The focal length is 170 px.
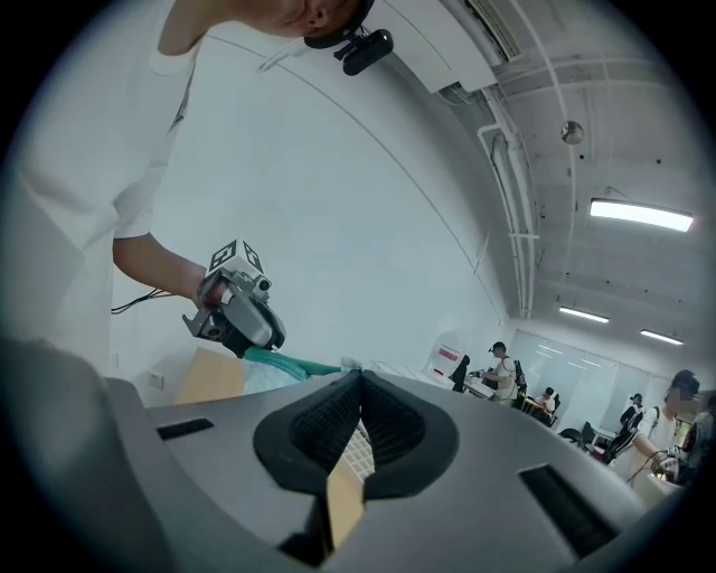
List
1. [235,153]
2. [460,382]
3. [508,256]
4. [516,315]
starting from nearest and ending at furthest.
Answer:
[235,153] < [460,382] < [508,256] < [516,315]

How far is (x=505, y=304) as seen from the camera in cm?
325.5

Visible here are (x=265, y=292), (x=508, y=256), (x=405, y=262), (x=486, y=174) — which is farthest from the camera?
(x=508, y=256)

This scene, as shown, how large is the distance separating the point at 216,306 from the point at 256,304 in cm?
6.1

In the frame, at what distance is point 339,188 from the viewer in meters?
0.829

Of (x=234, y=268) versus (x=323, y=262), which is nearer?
(x=234, y=268)

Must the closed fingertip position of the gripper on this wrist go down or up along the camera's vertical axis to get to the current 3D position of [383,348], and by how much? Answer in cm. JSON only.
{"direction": "down", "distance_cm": 42.0}

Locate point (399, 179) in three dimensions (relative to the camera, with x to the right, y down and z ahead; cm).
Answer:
(26.4, -73.5, 103.1)

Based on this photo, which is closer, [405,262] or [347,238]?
[347,238]

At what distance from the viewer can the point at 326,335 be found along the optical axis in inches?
37.66

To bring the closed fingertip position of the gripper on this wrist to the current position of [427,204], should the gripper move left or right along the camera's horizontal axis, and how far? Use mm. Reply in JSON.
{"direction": "right", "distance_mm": 537}

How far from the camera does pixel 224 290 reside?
19.2 centimetres

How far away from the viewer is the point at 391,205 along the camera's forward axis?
1029mm

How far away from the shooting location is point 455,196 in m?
1.422

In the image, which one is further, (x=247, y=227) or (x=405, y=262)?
(x=405, y=262)

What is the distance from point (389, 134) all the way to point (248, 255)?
49.38 inches

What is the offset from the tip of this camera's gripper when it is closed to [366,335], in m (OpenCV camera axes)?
(0.041, 0.278, 1.018)

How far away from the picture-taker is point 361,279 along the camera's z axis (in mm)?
1018

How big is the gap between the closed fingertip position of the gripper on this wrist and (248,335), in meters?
0.138

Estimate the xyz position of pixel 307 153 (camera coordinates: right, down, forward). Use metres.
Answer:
(-0.272, -0.665, 0.696)

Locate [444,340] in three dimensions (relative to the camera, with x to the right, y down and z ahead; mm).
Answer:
(869, 566, 1618)

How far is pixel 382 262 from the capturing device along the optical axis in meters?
1.078

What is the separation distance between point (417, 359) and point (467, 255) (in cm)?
125.6

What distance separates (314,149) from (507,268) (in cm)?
390.9

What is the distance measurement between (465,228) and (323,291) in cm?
165.4

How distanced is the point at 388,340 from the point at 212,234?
1.265m

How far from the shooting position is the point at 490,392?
6.800ft
